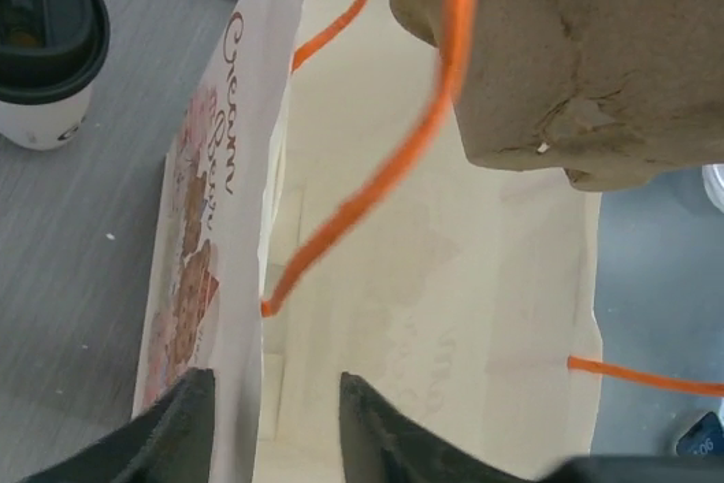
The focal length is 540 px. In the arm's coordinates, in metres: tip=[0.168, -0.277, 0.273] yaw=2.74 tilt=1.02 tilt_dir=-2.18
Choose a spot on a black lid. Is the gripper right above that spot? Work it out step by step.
Black lid: at (26, 44)
Where the gripper would land: (164, 375)
Offset right in the picture ≈ -0.085 m
Offset up in the picture ≈ 0.161 m
Picture right, in the arm's axes = (cos(yaw), sin(yaw)) = (cos(2.74), sin(2.74)) = (-0.920, 0.391)
Picture up, in the arm's axes = (-sin(yaw), cos(yaw)) = (-0.391, -0.920)
Move = offset right · picture right + offset up · picture up = -0.085 · (-0.920, 0.391) + 0.161 · (-0.391, -0.920) = (0.015, -0.181) m
Target = tip + move = (0.168, -0.277) + (0.015, -0.181) = (0.183, -0.458) m
Length of the move = √(0.015² + (-0.181)²) = 0.182 m
Lined up (within 0.02 m)? 0.182 ≥ 0.02, so no
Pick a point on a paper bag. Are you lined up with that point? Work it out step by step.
Paper bag: at (201, 322)
Where the gripper would land: (164, 375)
Offset right in the picture ≈ -0.010 m, ignoring height (the point only appears right of the landing spot because of the viewpoint)
Offset up in the picture ≈ 0.021 m
Picture right, in the arm's axes = (cos(yaw), sin(yaw)) = (cos(2.74), sin(2.74)) = (-0.920, 0.391)
Picture up, in the arm's axes = (-sin(yaw), cos(yaw)) = (-0.391, -0.920)
Move = offset right · picture right + offset up · picture up = -0.010 · (-0.920, 0.391) + 0.021 · (-0.391, -0.920) = (0.001, -0.023) m
Target = tip + move = (0.168, -0.277) + (0.001, -0.023) = (0.169, -0.300) m
Length of the move = √(0.001² + (-0.023)²) = 0.023 m
Lined up (within 0.02 m)? 0.023 ≥ 0.02, so no
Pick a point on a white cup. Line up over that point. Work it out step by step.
White cup: at (32, 126)
Where the gripper would land: (164, 375)
Offset right in the picture ≈ -0.089 m
Offset up in the picture ≈ 0.147 m
Picture right, in the arm's axes = (cos(yaw), sin(yaw)) = (cos(2.74), sin(2.74)) = (-0.920, 0.391)
Picture up, in the arm's axes = (-sin(yaw), cos(yaw)) = (-0.391, -0.920)
Move = offset right · picture right + offset up · picture up = -0.089 · (-0.920, 0.391) + 0.147 · (-0.391, -0.920) = (0.024, -0.170) m
Target = tip + move = (0.168, -0.277) + (0.024, -0.170) = (0.192, -0.447) m
Length of the move = √(0.024² + (-0.170)²) = 0.172 m
Lined up to begin with (within 0.02 m)? 0.172 ≥ 0.02, so no
